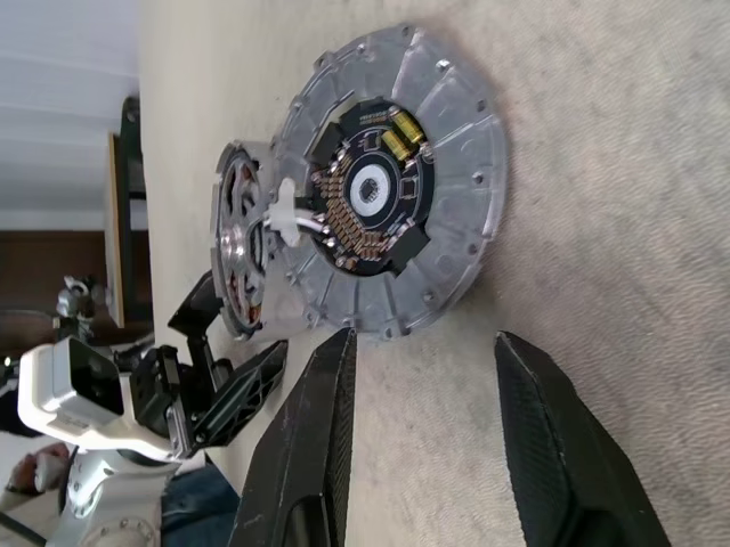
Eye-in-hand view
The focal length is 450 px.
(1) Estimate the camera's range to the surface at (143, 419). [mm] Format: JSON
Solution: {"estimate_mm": 236}
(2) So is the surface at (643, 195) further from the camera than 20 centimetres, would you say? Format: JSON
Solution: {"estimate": false}
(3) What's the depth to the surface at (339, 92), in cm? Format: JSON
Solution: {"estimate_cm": 14.5}
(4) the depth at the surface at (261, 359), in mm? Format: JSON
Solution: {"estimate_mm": 231}
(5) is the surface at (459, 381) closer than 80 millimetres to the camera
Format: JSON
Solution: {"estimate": false}
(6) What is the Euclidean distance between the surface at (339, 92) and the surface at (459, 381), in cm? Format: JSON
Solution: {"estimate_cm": 9.7}
